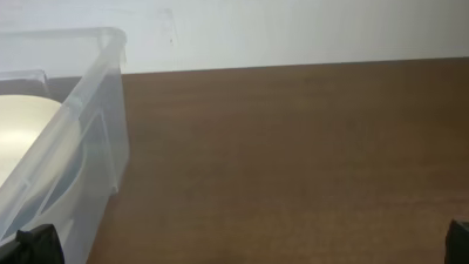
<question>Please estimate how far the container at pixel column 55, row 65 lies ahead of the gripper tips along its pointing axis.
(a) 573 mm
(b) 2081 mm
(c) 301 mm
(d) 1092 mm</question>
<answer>(c) 301 mm</answer>
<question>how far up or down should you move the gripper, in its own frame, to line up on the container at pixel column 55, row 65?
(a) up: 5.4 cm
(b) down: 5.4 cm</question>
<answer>(b) down: 5.4 cm</answer>
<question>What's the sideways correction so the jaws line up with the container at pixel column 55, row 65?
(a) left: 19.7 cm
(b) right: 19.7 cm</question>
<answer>(a) left: 19.7 cm</answer>
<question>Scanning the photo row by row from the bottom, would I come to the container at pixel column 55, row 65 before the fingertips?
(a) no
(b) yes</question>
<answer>(a) no</answer>
